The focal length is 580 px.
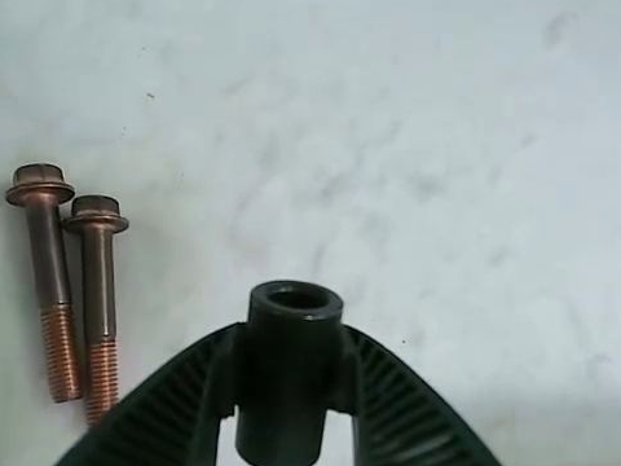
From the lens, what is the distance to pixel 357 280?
0.232 metres

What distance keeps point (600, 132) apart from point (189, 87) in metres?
0.206

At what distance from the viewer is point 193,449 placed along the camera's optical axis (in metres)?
0.093

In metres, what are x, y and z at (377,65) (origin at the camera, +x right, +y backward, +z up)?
(0.031, -0.277, 0.078)

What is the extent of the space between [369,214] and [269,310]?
13.1 centimetres

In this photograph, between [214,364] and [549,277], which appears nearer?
[214,364]

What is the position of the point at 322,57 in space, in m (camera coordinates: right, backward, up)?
(0.006, -0.270, 0.080)

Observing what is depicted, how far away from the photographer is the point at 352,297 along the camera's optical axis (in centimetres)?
22.8

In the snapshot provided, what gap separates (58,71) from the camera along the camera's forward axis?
9.14 inches

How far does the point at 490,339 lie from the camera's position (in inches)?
9.38

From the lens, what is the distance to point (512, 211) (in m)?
0.265

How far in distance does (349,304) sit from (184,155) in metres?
0.088

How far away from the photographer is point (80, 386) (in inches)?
7.36

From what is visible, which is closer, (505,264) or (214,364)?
(214,364)

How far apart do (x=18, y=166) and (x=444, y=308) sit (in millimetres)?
171

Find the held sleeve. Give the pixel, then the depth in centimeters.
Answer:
[287,385], 12.1 centimeters

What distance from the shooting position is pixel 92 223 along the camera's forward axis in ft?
0.647

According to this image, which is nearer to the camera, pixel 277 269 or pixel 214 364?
pixel 214 364
